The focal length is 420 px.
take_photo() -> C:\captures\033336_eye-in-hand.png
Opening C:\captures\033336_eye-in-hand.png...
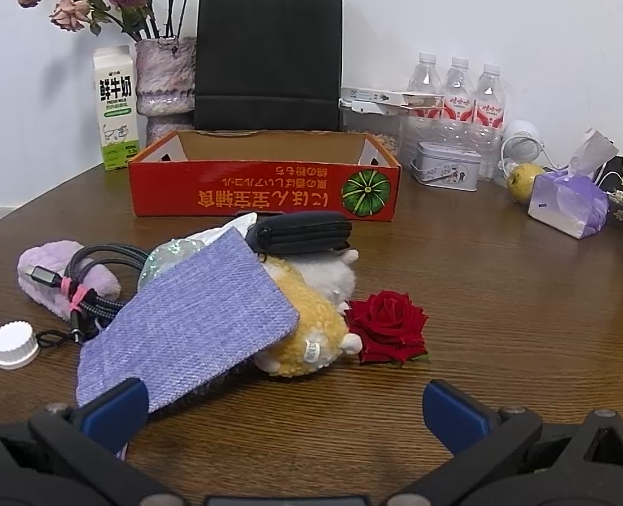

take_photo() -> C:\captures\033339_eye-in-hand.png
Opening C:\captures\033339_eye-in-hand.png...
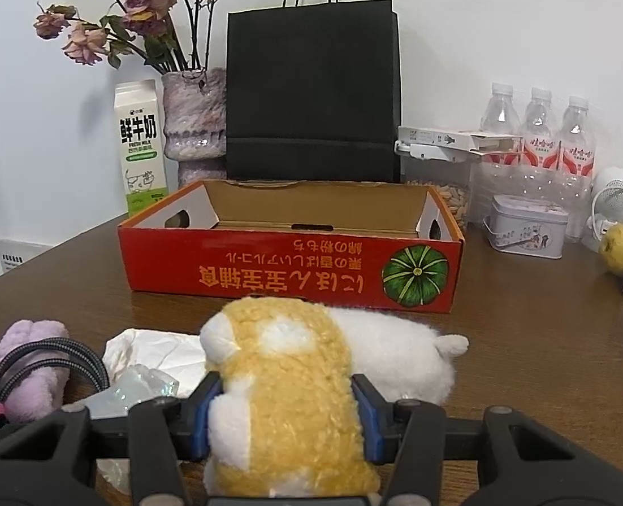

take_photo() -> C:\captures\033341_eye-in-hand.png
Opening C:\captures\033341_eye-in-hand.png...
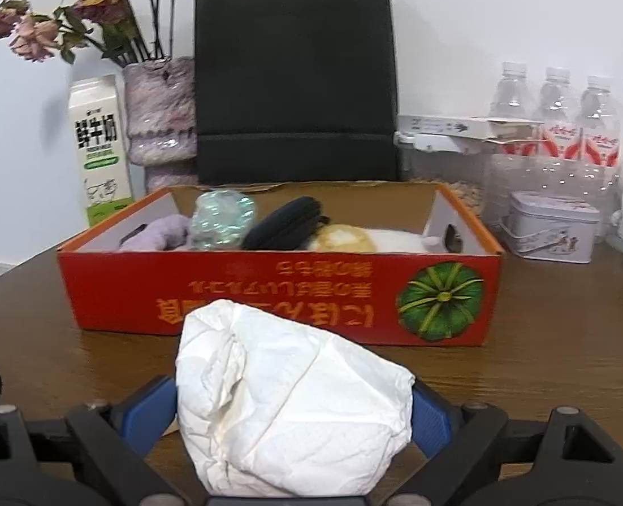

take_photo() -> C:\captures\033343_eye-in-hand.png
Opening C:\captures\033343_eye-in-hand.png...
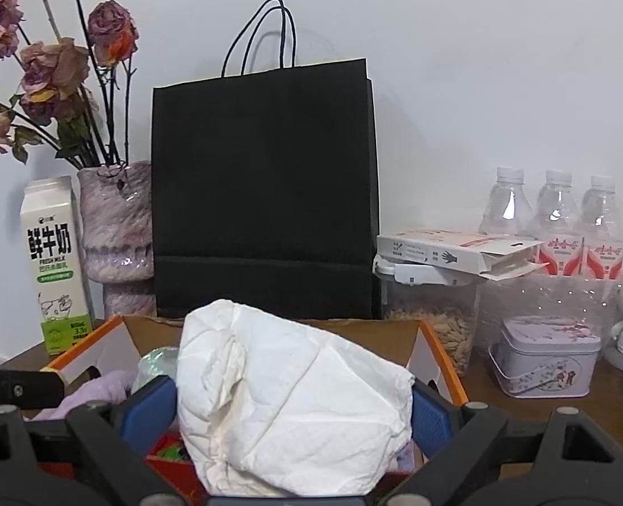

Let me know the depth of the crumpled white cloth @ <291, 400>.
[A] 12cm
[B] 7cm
[A]
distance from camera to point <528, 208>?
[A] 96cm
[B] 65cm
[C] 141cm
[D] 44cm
[D]
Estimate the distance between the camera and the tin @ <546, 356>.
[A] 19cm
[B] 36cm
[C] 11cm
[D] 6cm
[B]
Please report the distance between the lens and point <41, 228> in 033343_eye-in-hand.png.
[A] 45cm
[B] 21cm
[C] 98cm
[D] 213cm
[A]
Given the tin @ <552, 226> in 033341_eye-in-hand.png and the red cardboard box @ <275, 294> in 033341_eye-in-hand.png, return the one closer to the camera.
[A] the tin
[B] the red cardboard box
[B]
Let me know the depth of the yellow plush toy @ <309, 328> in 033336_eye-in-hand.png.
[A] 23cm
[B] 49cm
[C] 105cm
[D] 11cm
[A]
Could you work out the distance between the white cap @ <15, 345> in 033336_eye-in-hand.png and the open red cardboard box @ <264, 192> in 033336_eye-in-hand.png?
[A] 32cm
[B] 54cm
[A]
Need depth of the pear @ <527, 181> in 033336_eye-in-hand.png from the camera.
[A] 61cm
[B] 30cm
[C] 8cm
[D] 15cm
[A]
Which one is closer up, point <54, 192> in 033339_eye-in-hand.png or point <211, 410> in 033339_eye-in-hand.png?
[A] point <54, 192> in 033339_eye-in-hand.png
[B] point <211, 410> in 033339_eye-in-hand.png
[B]
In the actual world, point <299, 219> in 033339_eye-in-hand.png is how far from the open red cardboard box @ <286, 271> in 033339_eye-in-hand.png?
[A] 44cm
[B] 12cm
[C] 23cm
[C]
